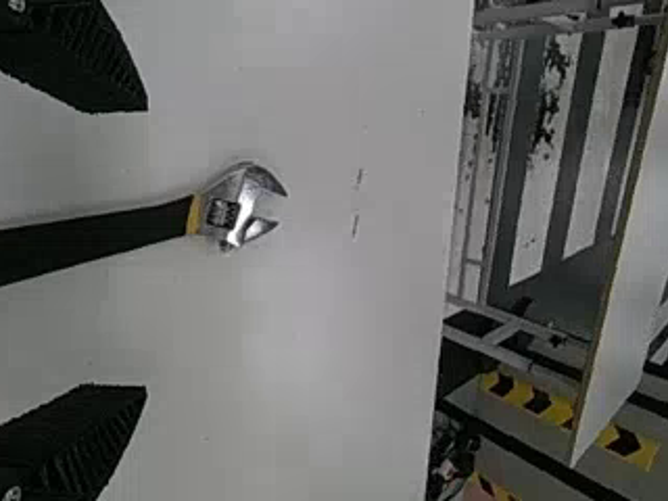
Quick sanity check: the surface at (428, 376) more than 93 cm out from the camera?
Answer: No
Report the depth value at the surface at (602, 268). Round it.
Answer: 355 cm
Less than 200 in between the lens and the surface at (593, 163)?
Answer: Yes
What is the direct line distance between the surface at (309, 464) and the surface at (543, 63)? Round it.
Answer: 220 cm
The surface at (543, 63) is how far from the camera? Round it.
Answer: 208 cm
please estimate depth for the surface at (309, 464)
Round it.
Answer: 39 cm
